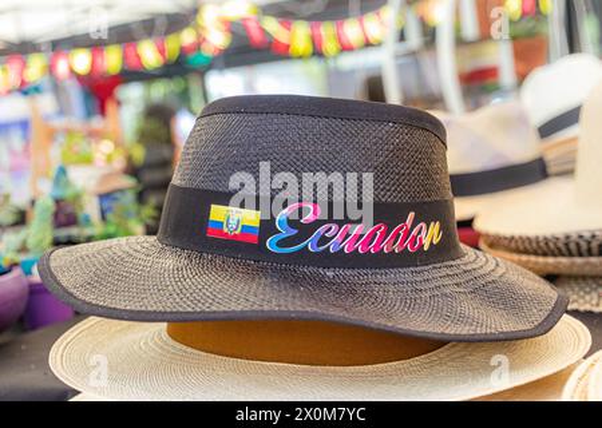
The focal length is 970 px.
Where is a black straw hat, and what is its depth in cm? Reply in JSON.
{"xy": [312, 245], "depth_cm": 59.2}
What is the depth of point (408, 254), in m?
0.61
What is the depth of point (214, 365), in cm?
59.5
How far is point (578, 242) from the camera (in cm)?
72.5
